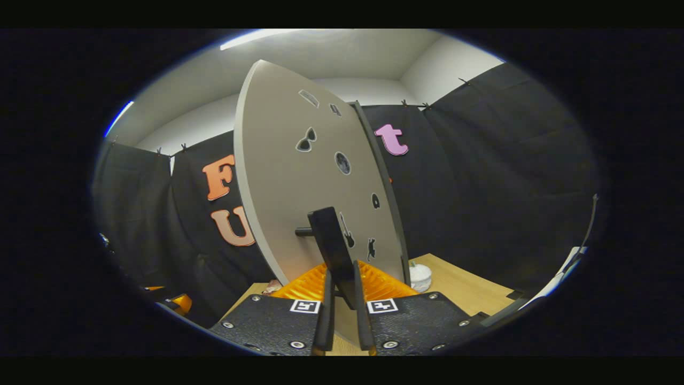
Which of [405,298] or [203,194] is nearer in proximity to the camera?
[405,298]

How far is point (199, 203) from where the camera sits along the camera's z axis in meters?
0.728

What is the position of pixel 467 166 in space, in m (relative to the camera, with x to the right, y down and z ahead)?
(0.686, -0.189, 0.745)

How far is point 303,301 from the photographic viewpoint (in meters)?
0.071

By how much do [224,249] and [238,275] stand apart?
7.31 inches

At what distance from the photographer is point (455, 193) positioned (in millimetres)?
825

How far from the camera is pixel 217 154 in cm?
81.3

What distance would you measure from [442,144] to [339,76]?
1311mm

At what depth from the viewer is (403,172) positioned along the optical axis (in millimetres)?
811

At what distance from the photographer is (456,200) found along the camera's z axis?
82.0 cm

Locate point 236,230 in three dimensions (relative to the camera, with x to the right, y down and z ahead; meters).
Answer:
(-0.586, 0.209, 0.795)

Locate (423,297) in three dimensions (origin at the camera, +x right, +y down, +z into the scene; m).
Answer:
(0.041, 0.058, 0.066)

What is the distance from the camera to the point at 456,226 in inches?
31.58

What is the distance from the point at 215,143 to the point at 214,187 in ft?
1.082

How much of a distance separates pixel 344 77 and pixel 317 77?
0.934 ft

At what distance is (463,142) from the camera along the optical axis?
737mm

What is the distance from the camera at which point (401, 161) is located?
0.818 metres

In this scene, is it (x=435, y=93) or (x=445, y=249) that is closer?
(x=445, y=249)

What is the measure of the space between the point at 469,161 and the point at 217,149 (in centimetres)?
148.5

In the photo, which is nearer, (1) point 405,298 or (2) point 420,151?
(1) point 405,298

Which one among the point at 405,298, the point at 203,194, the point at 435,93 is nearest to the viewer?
the point at 405,298

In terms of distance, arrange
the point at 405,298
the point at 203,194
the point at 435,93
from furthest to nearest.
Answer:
1. the point at 435,93
2. the point at 203,194
3. the point at 405,298

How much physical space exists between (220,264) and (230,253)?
110mm
